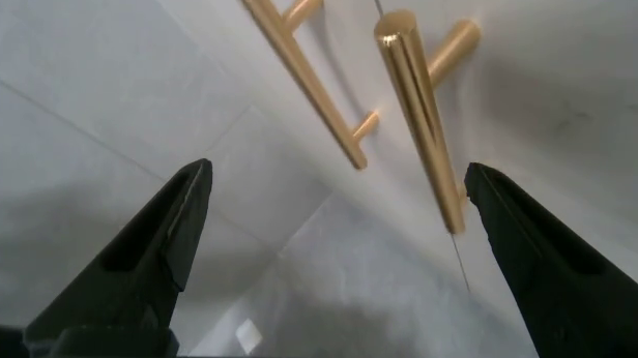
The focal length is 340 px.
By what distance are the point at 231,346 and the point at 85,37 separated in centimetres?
81.6

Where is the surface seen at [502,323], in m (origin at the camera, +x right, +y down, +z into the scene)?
(0.349, 0.274, 0.640)

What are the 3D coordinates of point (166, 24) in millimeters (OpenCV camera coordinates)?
(-240, -243, 527)

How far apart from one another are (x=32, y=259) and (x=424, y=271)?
0.754 meters

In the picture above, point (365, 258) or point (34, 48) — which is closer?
point (34, 48)

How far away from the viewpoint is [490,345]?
631 mm

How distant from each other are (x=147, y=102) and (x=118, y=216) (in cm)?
22.9

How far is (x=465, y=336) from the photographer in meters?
0.657

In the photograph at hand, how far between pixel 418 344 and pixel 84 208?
0.691m

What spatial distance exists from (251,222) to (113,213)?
0.302 meters

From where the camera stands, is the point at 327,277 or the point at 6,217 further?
the point at 327,277

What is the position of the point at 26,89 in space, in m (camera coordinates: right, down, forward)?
(-0.413, -0.127, 0.471)

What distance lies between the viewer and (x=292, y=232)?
3.062ft

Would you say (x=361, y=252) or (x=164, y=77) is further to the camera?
(x=361, y=252)

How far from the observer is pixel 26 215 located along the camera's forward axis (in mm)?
547

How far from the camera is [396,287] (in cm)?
75.9

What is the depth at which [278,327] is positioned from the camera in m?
0.890

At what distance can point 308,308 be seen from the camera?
2.826 ft

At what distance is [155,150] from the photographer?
61.4cm

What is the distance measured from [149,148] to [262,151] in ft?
0.751

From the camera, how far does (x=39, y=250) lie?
58.6cm
